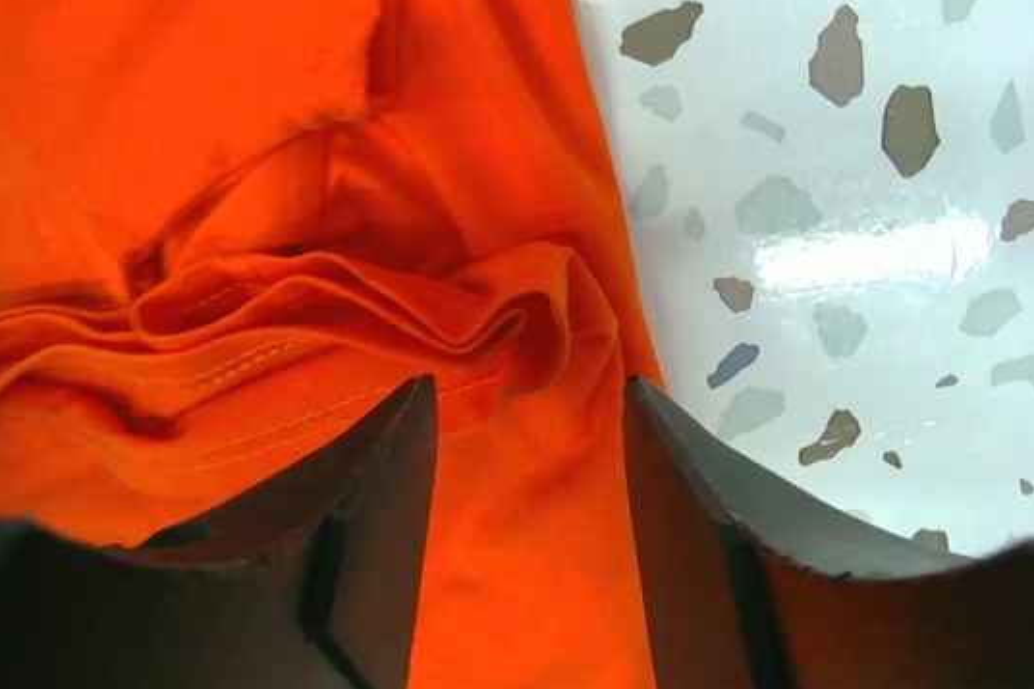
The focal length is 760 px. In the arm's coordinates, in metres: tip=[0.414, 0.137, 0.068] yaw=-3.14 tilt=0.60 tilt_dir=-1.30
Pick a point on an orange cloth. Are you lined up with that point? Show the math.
Orange cloth: at (255, 147)
Where the gripper would land if it went straight down: (547, 353)
Gap right in the image ~ -0.068 m
Gap up in the image ~ 0.045 m
Image right, in the arm's axes = (cos(yaw), sin(yaw)) = (cos(-3.14), sin(-3.14)) = (-1.000, -0.002)
Image up, in the arm's axes = (-sin(yaw), cos(yaw)) = (0.002, -1.000)
Move = gap right * image right + gap up * image up = -0.068 * (-1.000, -0.002) + 0.045 * (0.002, -1.000) = (0.068, -0.045) m
New position = tip + move = (0.414, 0.137) + (0.068, -0.045) = (0.482, 0.092) m
Distance to move = sqrt(0.068**2 + (-0.045)**2) = 0.082 m
Lined up (within 0.02 m)? 0.082 >= 0.02, so no
